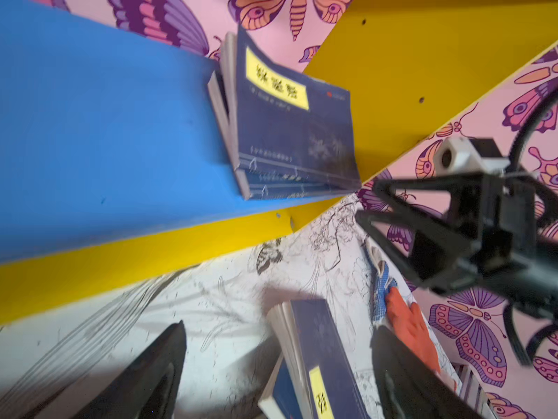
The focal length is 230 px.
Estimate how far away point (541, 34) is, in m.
0.202
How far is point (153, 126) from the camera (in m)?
0.200
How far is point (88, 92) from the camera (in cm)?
18.1
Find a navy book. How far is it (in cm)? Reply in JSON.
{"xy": [301, 319], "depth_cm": 31.0}
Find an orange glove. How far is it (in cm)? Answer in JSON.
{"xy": [405, 319], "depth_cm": 46.2}
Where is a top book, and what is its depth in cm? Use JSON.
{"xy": [282, 114], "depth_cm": 24.5}
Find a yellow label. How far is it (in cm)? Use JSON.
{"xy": [275, 85], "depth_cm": 25.0}
